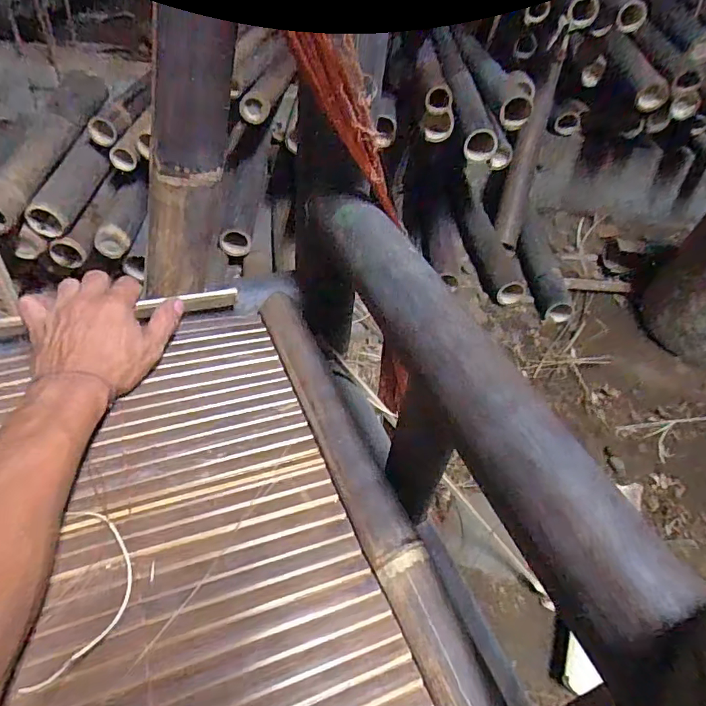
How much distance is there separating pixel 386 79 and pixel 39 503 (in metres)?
1.028

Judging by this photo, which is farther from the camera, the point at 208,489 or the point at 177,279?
the point at 177,279

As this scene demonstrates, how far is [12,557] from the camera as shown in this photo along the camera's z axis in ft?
0.782

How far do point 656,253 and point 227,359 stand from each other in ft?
3.197

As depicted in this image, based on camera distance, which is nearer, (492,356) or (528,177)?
(492,356)

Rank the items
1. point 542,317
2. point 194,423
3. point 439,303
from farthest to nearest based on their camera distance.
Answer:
point 542,317 → point 194,423 → point 439,303

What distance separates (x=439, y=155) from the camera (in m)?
1.048

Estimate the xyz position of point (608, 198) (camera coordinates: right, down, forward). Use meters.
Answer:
(0.730, -0.440, 1.411)

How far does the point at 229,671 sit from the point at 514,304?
92.5 cm

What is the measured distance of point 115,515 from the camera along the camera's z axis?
33.2 centimetres

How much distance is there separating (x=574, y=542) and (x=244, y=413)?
0.893 feet

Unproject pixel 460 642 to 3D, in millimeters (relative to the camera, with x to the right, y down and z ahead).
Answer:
(65, 173, 296)

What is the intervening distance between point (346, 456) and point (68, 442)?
7.35 inches

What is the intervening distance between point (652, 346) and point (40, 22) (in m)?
1.586

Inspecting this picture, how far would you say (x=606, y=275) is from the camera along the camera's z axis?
3.863 feet

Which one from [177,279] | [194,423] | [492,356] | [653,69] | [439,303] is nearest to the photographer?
[492,356]

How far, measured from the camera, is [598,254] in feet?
4.138

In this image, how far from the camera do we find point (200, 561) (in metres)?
0.316

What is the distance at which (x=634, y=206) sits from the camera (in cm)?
139.8

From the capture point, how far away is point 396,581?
316 millimetres

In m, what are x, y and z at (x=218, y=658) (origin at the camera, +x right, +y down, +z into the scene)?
(-0.076, 0.174, 0.281)

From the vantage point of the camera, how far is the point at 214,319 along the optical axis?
49.3 centimetres

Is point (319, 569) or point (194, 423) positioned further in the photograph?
point (194, 423)
